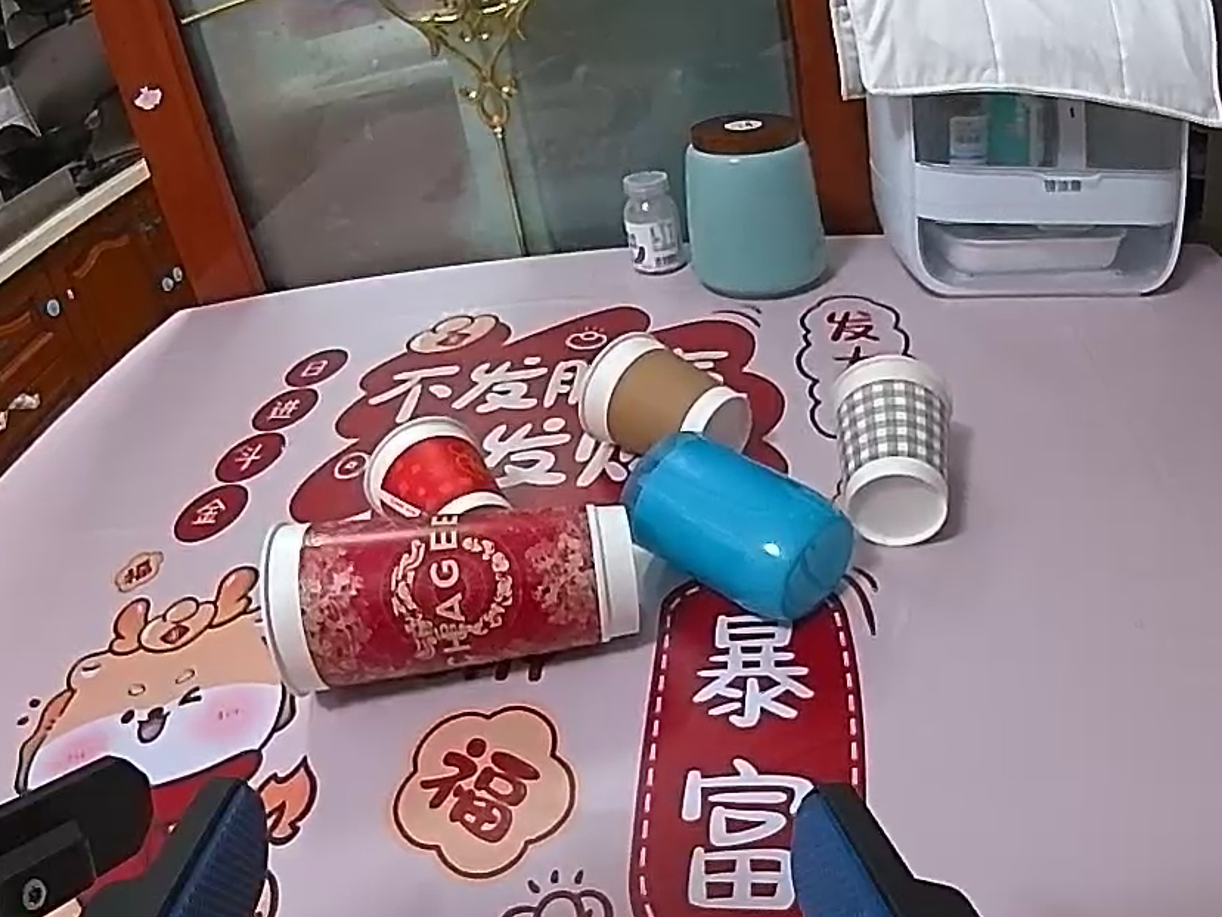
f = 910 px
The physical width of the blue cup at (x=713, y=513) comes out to 6 centimetres.
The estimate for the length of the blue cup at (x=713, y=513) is 12 centimetres.
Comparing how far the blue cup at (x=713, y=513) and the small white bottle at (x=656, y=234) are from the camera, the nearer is the blue cup.
